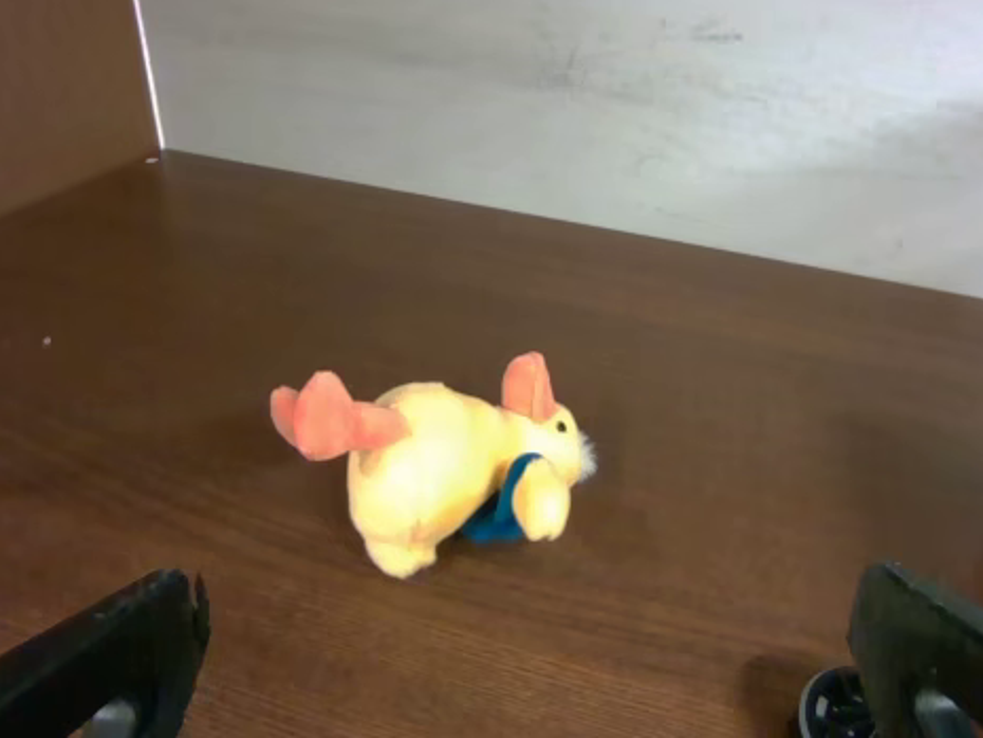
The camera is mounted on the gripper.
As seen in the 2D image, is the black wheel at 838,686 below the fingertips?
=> Yep.
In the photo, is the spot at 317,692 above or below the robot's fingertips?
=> In the photo, the spot at 317,692 is below the robot's fingertips.
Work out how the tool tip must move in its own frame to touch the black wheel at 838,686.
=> Go 107 millimeters right, 137 millimeters down and 95 millimeters forward.
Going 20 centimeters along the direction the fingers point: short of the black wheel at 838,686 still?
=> Nope
